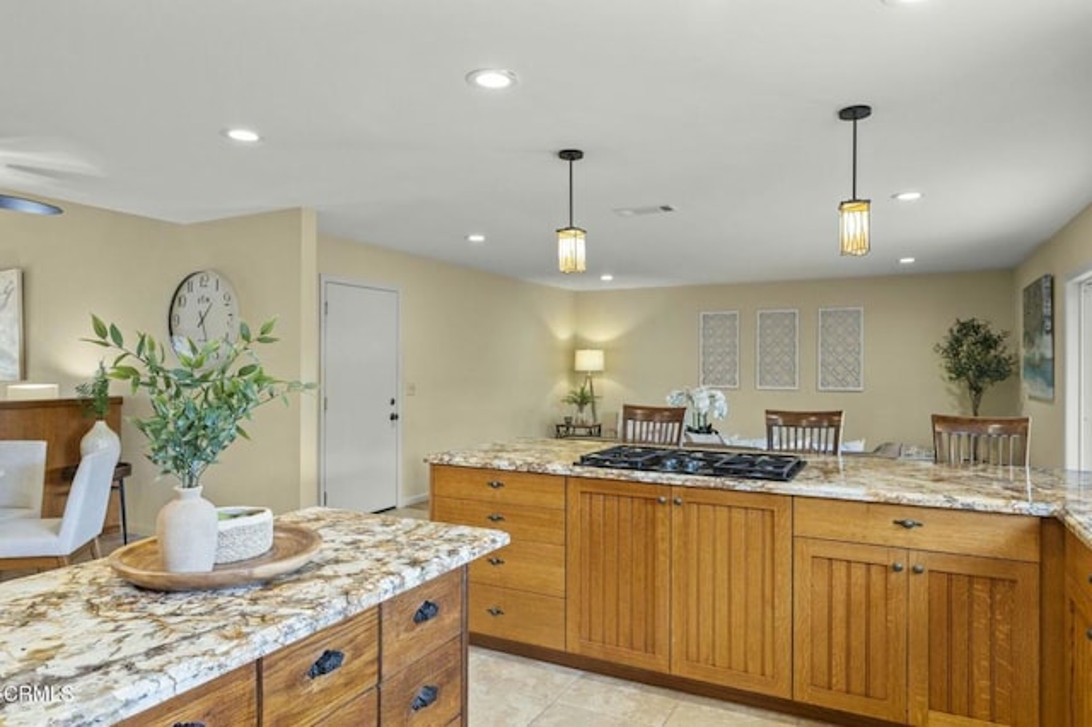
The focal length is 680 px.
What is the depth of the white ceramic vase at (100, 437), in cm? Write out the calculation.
Endpoints: (79, 444), (121, 444)
Real size ≈ 27.8 cm
Apparent size = 121 - 79 = 42 px
Distance = focal length * real size / apparent size = 680 * 27.8 / 42 = 450.1 cm
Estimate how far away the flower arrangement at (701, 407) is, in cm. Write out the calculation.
Endpoints: (667, 402), (727, 402)
Real size ≈ 32.9 cm
Apparent size = 727 - 667 = 60 px
Distance = focal length * real size / apparent size = 680 * 32.9 / 60 = 372.9 cm
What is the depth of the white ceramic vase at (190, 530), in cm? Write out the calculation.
Endpoints: (186, 487), (186, 573)
Real size ≈ 16.3 cm
Apparent size = 573 - 487 = 86 px
Distance = focal length * real size / apparent size = 680 * 16.3 / 86 = 128.9 cm
